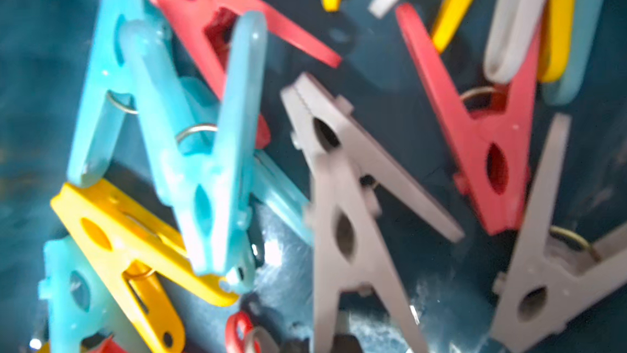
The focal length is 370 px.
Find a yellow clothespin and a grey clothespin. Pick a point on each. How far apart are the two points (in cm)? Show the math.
Yellow clothespin: pixel (131, 245), depth ≈ 10.1 cm
Grey clothespin: pixel (555, 281), depth ≈ 8.7 cm
Gap in the image plane ≈ 10.7 cm
Depth gap = 10.1 - 8.7 = 1.4 cm
Total distance = √(gap in the image plane² + depth gap²) = √(10.7² + 1.4²) = 10.8 cm
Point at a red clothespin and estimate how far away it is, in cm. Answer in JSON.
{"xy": [200, 0], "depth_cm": 8.6}
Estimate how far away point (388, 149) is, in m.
0.100
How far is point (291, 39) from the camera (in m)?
0.091
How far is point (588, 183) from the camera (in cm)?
9.6
